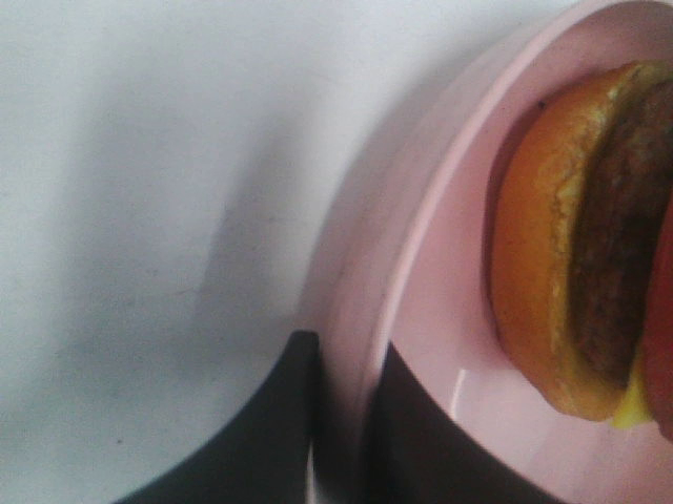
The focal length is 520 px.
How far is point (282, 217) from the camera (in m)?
0.12
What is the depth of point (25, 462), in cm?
9.9
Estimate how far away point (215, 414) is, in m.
0.12
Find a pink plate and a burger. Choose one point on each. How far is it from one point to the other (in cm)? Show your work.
Pink plate: at (470, 377), depth ≈ 14.5 cm
Burger: at (578, 263), depth ≈ 12.2 cm
Offset in the image plane ≈ 3.8 cm
Depth offset = 14.5 - 12.2 = 2.3 cm
Total distance = sqrt(offset in the image plane^2 + depth offset^2) = sqrt(3.8^2 + 2.3^2) = 4.4 cm
